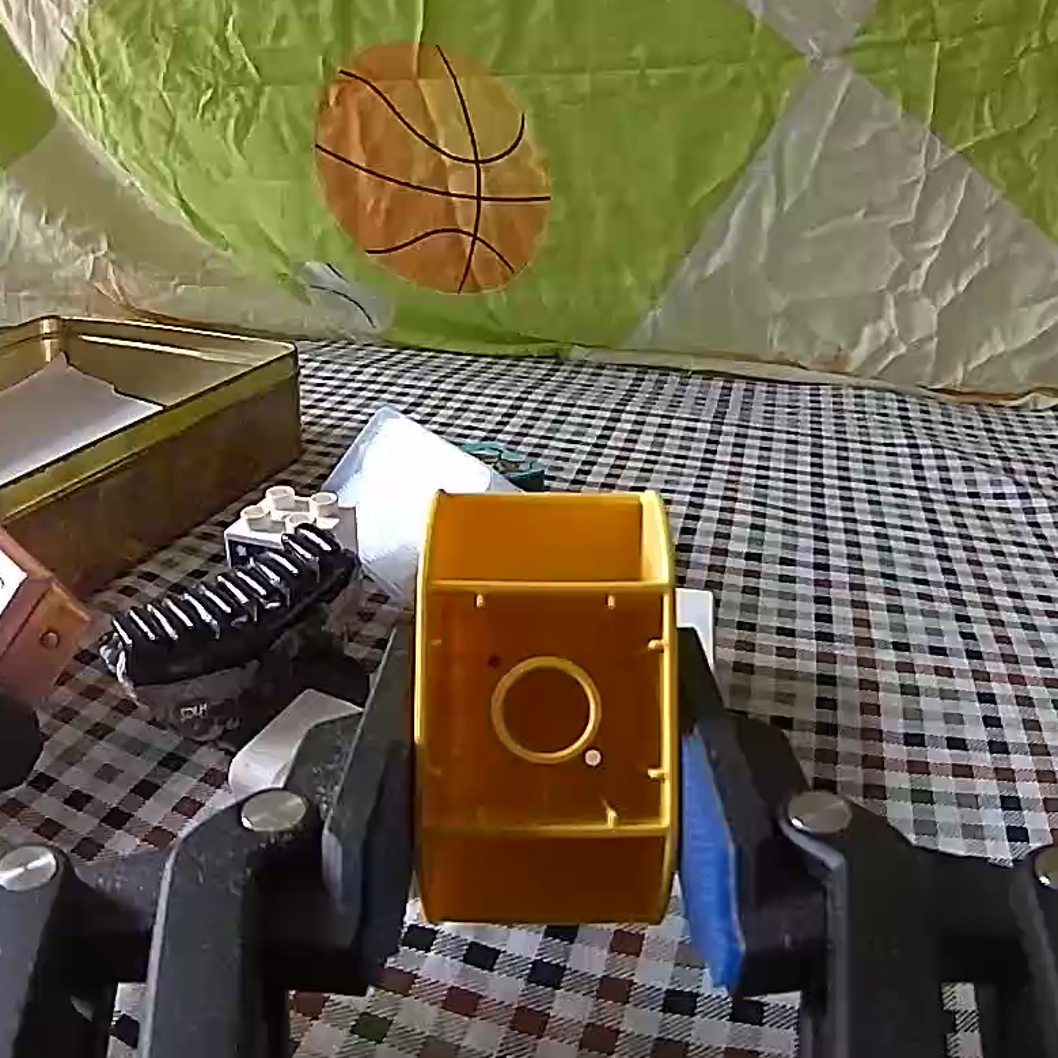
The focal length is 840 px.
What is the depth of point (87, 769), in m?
0.18
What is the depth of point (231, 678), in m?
0.19
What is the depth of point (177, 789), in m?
0.18
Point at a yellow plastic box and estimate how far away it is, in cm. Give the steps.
Position in the image: (546, 681)
Edge pixels: (414, 708), (675, 708)
Size in the image = 675 − 414 = 261 px
Actual size ≈ 3.1 cm
Depth = focal length × actual size / size in the image = 840 × 3.1 / 261 = 10.0 cm
